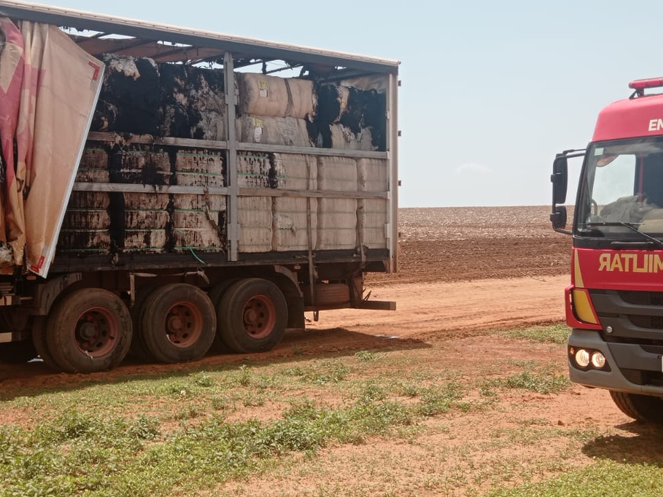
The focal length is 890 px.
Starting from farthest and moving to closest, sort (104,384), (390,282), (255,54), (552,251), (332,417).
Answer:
(552,251), (390,282), (255,54), (104,384), (332,417)

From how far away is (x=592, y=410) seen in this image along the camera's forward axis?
8.90 m

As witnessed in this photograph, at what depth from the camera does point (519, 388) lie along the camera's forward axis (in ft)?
32.7

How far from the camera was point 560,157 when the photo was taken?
7.71 m

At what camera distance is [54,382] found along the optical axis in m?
10.7

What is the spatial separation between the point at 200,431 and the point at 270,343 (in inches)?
218

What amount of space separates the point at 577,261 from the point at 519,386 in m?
3.10

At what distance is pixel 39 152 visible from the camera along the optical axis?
1021 cm

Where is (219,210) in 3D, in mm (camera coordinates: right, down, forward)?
(-1527, -524, 12239)

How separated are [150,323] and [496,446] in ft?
18.9

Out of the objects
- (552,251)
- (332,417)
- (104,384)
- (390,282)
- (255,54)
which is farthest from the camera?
(552,251)

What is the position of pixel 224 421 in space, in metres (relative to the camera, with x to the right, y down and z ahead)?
(-1.00, 1.62, 8.37)

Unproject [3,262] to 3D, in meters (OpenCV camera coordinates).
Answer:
(-3.64, 0.16, 9.99)

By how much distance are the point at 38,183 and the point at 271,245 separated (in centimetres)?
373

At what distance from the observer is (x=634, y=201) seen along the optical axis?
710 cm

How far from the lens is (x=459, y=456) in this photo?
7.10m

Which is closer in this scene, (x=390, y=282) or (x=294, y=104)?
(x=294, y=104)

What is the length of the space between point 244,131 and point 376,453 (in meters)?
6.43

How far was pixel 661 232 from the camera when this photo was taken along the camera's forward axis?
6.81 metres

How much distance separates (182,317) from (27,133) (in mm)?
3470

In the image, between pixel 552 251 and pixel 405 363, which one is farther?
pixel 552 251

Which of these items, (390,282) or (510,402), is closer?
(510,402)

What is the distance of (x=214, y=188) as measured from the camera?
39.8 ft
